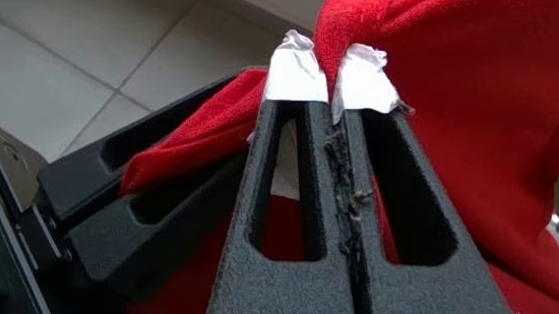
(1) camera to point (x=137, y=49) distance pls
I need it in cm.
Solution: 130
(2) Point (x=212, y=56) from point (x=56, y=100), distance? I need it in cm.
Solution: 32
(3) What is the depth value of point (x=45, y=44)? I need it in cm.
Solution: 136
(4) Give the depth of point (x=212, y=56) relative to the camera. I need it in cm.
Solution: 125
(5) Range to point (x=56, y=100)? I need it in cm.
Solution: 129
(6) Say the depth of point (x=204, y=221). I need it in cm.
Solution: 19
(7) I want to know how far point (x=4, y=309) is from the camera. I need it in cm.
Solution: 17
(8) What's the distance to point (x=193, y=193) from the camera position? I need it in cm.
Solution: 18
